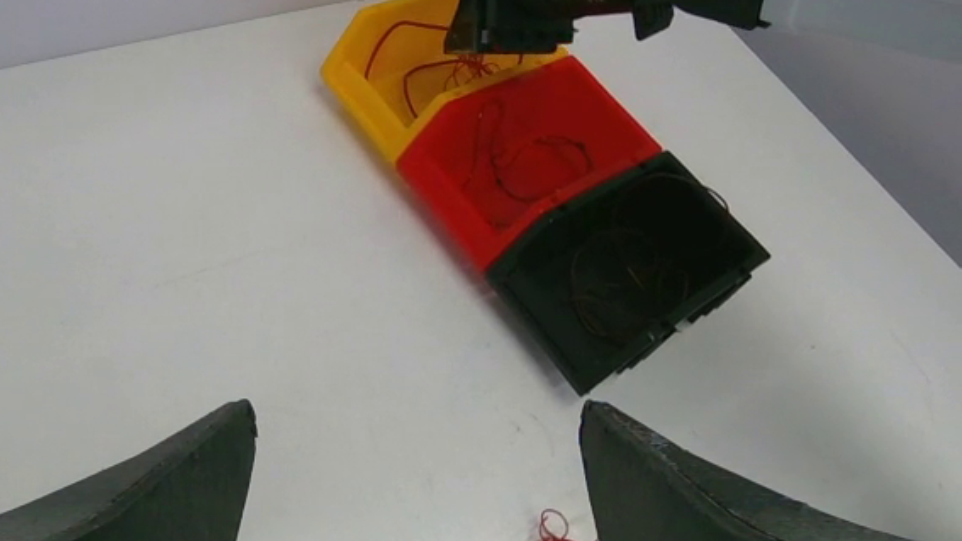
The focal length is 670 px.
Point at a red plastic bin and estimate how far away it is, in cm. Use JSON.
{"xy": [508, 151], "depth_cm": 59.6}
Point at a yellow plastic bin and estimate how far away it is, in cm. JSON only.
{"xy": [391, 73], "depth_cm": 61.2}
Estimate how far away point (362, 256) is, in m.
0.53
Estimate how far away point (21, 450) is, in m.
0.42
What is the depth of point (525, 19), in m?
0.47
